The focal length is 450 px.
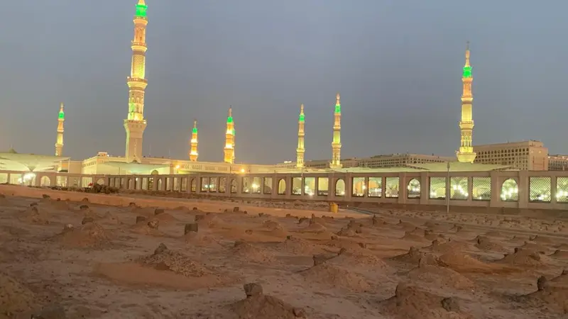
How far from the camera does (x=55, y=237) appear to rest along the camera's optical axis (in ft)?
33.7

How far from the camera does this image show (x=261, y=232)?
16.0 metres

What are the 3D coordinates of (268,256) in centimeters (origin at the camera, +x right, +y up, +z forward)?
(-35, -219, 1025)

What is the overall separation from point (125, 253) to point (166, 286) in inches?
109

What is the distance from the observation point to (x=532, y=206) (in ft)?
96.6

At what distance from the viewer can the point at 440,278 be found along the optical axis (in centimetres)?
895

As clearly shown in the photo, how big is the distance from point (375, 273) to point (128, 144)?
7508cm

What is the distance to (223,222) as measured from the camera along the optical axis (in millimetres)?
17578

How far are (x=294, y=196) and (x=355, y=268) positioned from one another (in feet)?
120

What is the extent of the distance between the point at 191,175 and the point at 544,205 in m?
45.9

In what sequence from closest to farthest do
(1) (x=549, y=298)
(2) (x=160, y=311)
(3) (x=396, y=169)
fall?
1. (2) (x=160, y=311)
2. (1) (x=549, y=298)
3. (3) (x=396, y=169)

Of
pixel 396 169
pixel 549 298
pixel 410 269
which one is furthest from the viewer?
pixel 396 169

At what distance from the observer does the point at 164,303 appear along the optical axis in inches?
246

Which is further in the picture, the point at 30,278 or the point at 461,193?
the point at 461,193

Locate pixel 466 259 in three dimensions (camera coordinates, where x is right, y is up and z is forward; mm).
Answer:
(4604, -2512, 11398)

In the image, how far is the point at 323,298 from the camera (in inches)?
283

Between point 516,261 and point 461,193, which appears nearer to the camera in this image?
point 516,261

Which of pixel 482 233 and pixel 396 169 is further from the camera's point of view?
pixel 396 169

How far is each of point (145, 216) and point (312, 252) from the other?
8.23m

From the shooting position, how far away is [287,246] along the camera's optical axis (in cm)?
1214

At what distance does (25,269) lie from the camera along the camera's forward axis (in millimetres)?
7238

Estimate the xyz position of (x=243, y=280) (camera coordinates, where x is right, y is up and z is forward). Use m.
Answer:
(-0.72, -2.16, 8.07)

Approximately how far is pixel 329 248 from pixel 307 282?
4909mm
